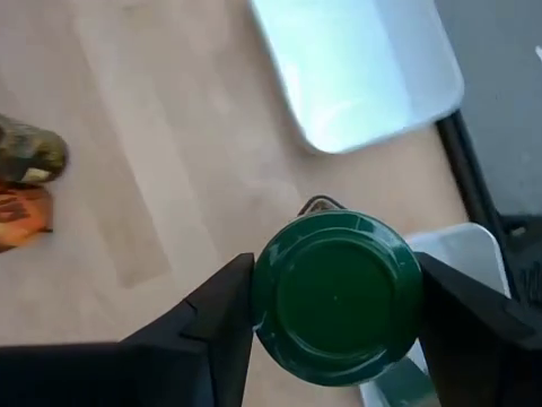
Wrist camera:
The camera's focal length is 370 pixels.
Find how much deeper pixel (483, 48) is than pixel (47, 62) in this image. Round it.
34 inches
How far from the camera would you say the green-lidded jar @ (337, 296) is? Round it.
3 inches
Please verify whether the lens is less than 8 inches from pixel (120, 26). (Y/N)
N
